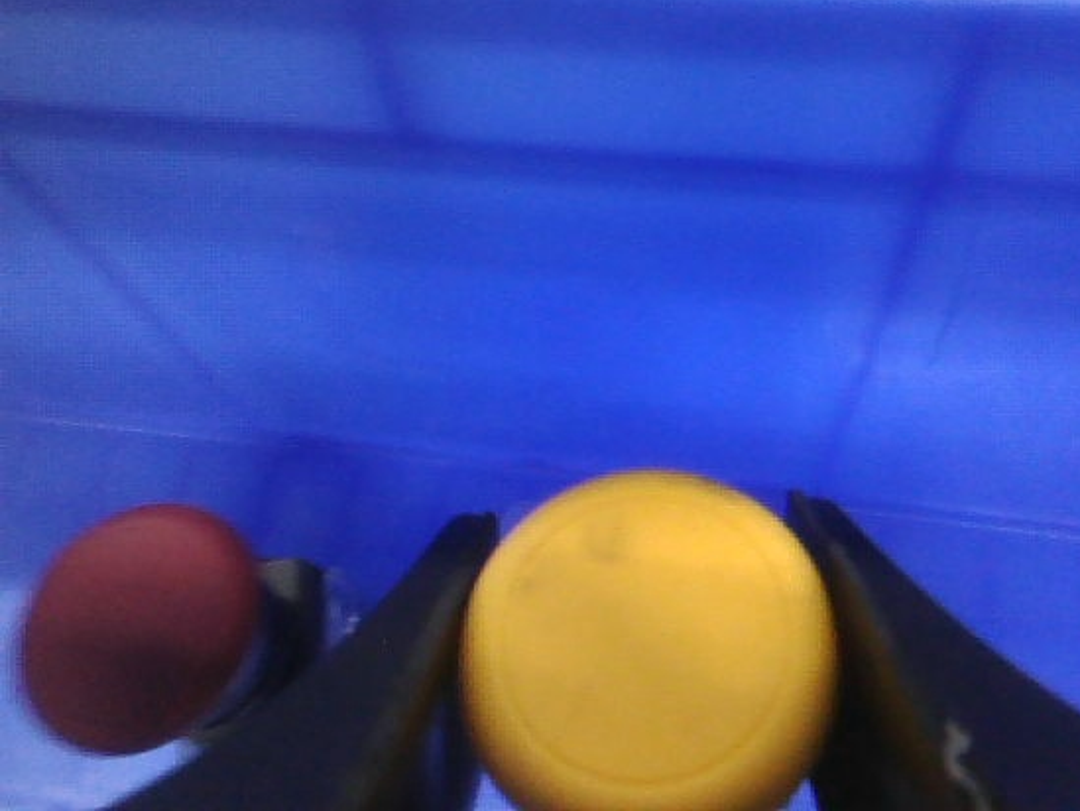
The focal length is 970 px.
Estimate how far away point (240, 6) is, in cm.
12.1
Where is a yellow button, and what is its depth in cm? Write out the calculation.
Location: (652, 640)
Endpoints: (463, 641), (837, 641)
Apparent span = 837 - 463 = 374 px
Real span ≈ 3.5 cm
Depth = focal length × real span / apparent span = 970 × 3.5 / 374 = 9.1 cm
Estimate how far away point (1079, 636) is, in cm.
22.0
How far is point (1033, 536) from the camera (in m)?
0.23
